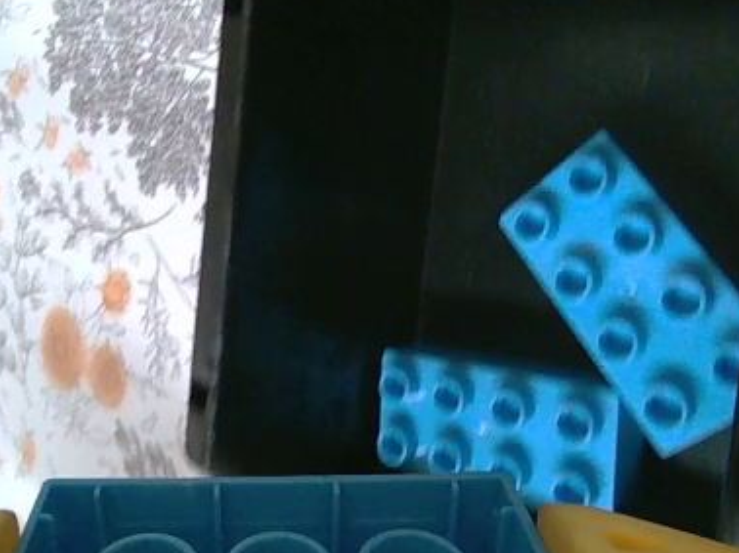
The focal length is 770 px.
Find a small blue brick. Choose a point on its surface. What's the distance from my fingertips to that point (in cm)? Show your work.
Where the fingertips would meet: pixel (277, 546), depth ≈ 9.3 cm
Small blue brick: pixel (638, 290), depth ≈ 15.9 cm
Forward = object depth − fingertip depth = 15.9 − 9.3 = 6.6 cm
Right of the fingertips ≈ 7.6 cm
Down from the fingertips ≈ -2.8 cm
Total distance = √(forward² + right² + down²) = √(6.6² + 7.6² + (-2.8)²) = 10.4 cm
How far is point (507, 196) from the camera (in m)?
0.202
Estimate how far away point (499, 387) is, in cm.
18.5
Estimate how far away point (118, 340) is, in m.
0.339
